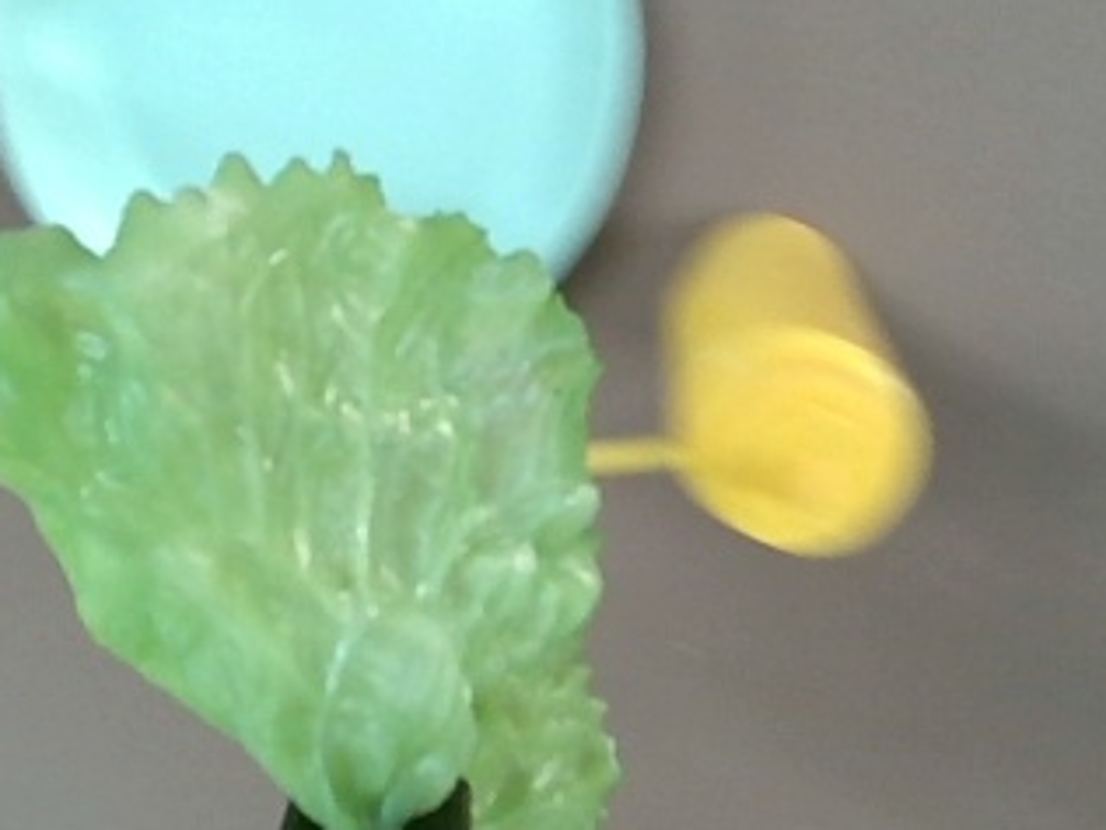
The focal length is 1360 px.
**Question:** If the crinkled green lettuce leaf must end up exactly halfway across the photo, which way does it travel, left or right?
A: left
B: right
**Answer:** B

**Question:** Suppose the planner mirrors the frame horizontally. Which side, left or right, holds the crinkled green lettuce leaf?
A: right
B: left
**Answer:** A

